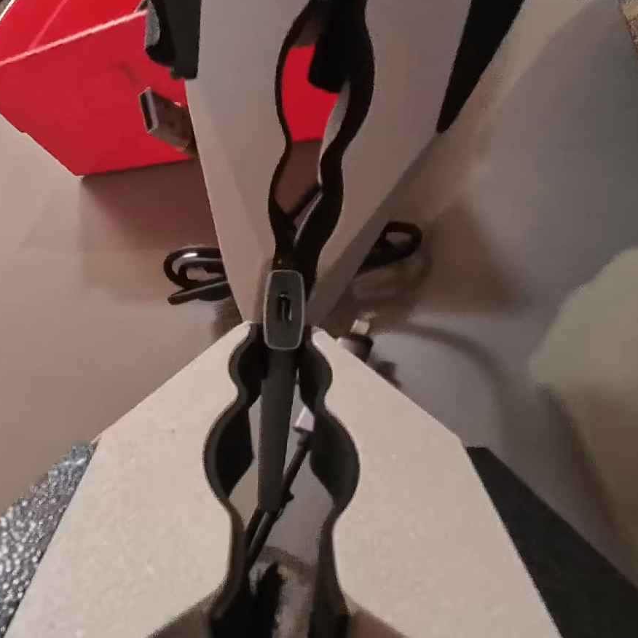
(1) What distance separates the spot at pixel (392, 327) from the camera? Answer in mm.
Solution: 267 mm
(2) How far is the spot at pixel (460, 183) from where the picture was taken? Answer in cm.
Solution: 30.0 cm
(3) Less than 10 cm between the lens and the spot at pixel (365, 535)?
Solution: yes
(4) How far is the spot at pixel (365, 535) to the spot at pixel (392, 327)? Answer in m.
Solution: 0.194 m
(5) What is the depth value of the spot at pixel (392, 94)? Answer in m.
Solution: 0.149 m
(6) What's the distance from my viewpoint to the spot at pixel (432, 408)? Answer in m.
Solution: 0.236 m
